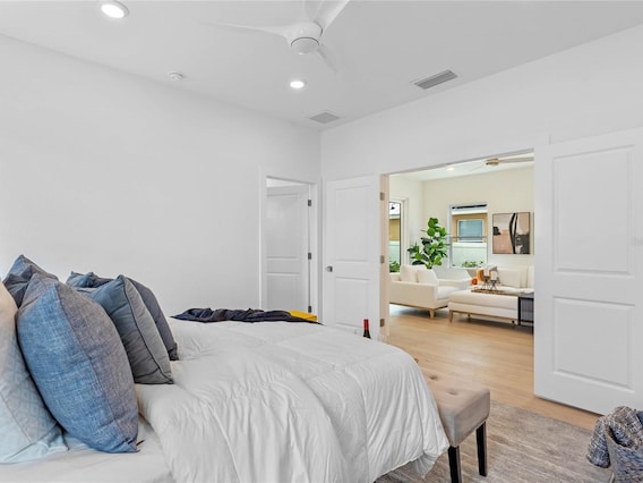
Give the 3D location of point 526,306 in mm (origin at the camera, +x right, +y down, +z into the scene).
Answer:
(2948, 938, 5350)

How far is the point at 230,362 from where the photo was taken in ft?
4.64

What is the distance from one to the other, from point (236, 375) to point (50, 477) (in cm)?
58

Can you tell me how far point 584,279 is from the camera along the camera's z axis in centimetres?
286

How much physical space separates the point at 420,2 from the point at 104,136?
2.70m

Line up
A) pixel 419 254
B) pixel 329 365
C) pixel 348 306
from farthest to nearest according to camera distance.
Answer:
pixel 419 254
pixel 348 306
pixel 329 365

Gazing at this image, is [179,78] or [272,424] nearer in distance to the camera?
[272,424]

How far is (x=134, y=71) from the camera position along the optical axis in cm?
323

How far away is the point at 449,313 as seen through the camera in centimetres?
622

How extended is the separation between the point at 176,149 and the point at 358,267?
2.46 m

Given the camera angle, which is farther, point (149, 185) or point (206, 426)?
point (149, 185)

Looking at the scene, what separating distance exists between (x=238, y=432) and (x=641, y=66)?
3.55 m

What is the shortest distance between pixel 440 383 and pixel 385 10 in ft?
7.80

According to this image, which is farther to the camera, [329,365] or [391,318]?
[391,318]

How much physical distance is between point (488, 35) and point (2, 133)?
370 centimetres

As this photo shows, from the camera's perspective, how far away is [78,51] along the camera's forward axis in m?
2.87

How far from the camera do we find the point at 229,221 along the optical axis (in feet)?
13.0

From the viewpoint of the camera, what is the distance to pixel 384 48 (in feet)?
9.57

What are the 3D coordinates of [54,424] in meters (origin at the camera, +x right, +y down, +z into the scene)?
(-0.72, 0.49, 0.96)

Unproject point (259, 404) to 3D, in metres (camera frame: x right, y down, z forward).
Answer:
(-0.21, 0.54, 1.20)

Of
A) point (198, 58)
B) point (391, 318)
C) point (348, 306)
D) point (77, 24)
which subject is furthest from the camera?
point (391, 318)

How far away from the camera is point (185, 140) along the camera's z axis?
11.9 feet

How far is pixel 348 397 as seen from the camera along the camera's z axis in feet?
4.65
